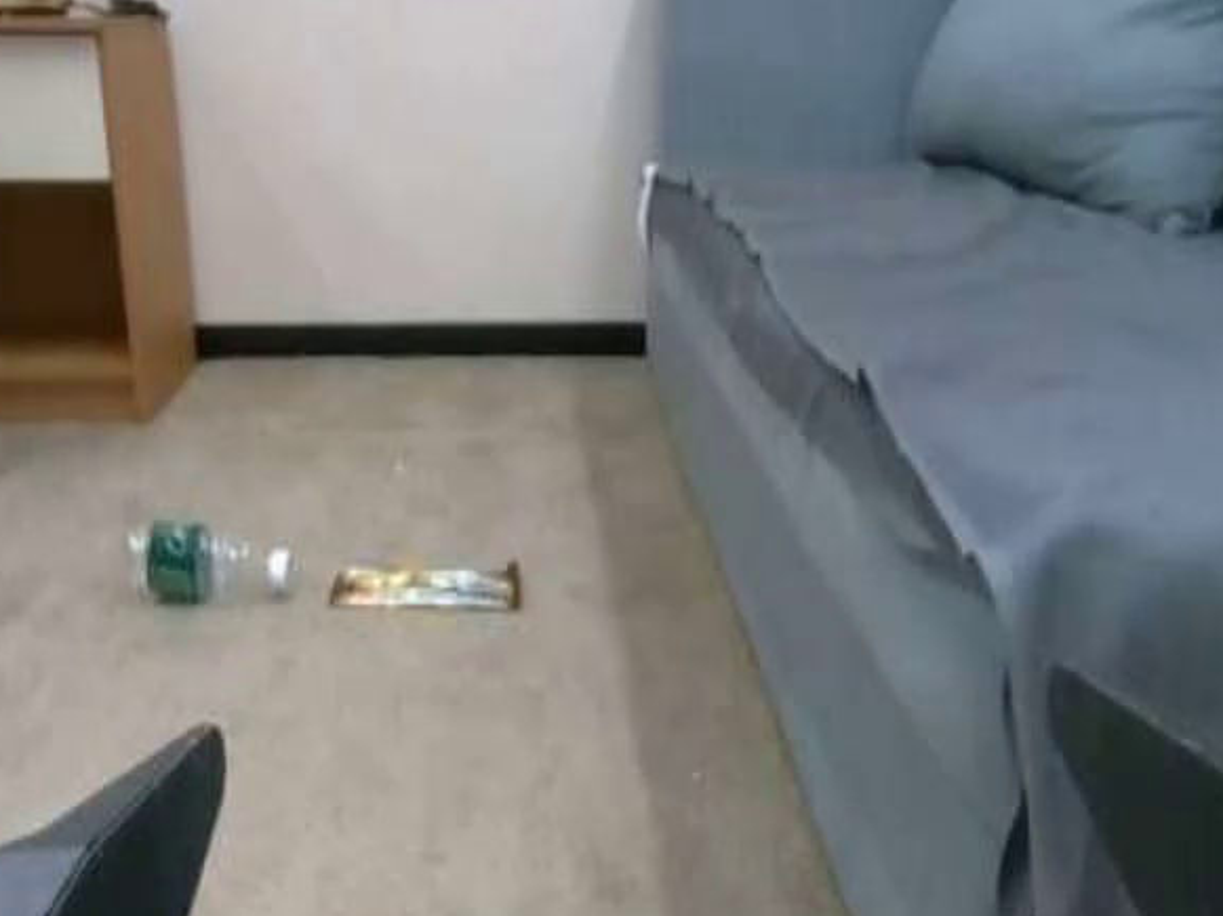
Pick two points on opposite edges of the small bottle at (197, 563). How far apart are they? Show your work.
Real size ≈ 16.4 cm
Opposite edges: (133, 563), (293, 563)
Apparent size = 293 - 133 = 160 px
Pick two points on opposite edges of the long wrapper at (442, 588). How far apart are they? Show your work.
Real size ≈ 20.6 cm
Opposite edges: (331, 593), (520, 585)
Apparent size = √((520 - 331)² + (593 - 585)²) = 189 px
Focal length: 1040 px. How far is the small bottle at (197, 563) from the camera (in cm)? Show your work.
Distance = focal length · real size / apparent size = 1040 · 16.4 / 160 = 106.6 cm
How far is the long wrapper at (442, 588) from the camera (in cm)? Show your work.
Distance = focal length · real size / apparent size = 1040 · 20.6 / 189 = 113.4 cm
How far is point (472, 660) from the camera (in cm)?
102.0
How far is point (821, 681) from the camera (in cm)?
70.8
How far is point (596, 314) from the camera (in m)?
1.892
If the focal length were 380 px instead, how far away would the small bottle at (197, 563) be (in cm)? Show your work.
Distance = focal length · real size / apparent size = 380 · 16.4 / 160 = 38.9 cm
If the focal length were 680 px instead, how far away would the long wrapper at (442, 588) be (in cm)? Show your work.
Distance = focal length · real size / apparent size = 680 · 20.6 / 189 = 74.1 cm
